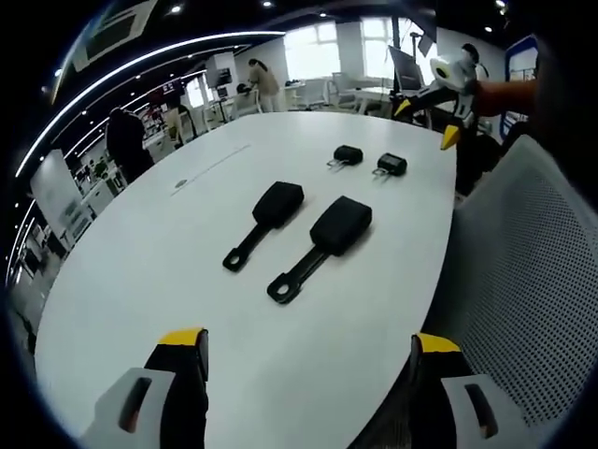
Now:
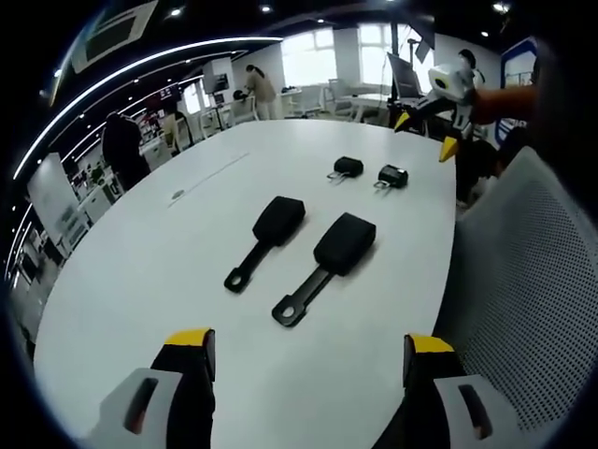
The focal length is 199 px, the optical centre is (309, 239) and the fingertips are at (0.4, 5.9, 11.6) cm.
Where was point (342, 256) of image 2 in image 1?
[338, 238]
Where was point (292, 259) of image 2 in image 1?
[290, 240]
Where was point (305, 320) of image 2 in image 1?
[299, 297]
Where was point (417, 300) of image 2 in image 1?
[412, 283]
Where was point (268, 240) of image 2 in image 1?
[267, 223]
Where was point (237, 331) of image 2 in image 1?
[233, 310]
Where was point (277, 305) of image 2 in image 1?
[272, 283]
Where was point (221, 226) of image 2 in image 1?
[222, 212]
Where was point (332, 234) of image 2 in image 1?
[328, 216]
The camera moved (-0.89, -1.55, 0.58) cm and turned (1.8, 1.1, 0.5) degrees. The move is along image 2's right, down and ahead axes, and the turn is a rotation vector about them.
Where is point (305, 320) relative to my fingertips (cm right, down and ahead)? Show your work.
In image 1: (299, 297)
Lens distortion: too large to triangulate
Depth ~ 19.9 cm
Right of the camera ~ -0.5 cm
Down from the camera ~ 8.6 cm
Offset = (right, down, depth) - fingertips = (-0.5, 8.6, 19.9) - (0.4, 5.9, 11.6) = (-0.9, 2.7, 8.3) cm
Would closing now pinch that exact spot? no
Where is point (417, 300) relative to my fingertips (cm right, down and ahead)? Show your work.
In image 1: (412, 283)
Lens distortion: too large to triangulate
Depth ~ 19.5 cm
Right of the camera ~ 12.2 cm
Down from the camera ~ 6.9 cm
Offset = (right, down, depth) - fingertips = (12.2, 6.9, 19.5) - (0.4, 5.9, 11.6) = (11.8, 1.0, 7.9) cm
Would closing now pinch that exact spot? no
